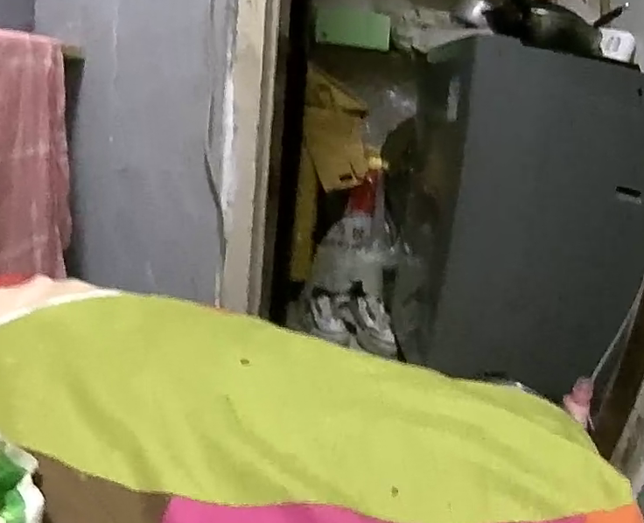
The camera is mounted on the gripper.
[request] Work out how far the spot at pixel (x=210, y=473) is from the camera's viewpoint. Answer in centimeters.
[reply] I'd say 20.9 cm.
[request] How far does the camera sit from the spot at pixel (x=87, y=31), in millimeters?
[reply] Estimated at 653 mm.
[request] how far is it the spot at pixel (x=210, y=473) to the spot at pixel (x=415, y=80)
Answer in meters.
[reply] Approximately 1.746 m.
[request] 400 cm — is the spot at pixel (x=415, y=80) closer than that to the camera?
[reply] Yes.
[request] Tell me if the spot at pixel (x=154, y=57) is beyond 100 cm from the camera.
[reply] No.
